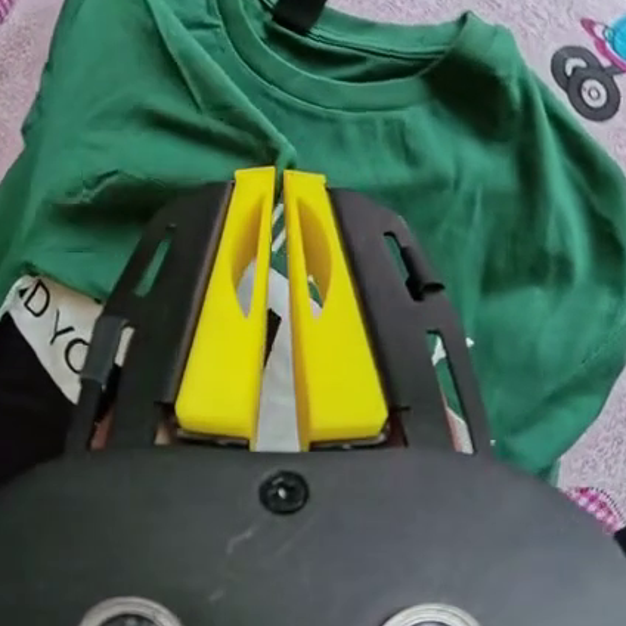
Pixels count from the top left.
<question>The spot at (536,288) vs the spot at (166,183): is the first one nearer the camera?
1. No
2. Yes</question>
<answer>2</answer>
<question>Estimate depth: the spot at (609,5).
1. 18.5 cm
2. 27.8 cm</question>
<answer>1</answer>
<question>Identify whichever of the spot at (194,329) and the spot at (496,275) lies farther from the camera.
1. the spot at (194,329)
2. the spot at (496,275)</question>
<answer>2</answer>
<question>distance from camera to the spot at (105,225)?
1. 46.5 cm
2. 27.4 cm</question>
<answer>2</answer>
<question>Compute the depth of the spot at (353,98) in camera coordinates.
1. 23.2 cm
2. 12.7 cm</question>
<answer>1</answer>
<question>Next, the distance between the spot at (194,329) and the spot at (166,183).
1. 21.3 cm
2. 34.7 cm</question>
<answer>1</answer>
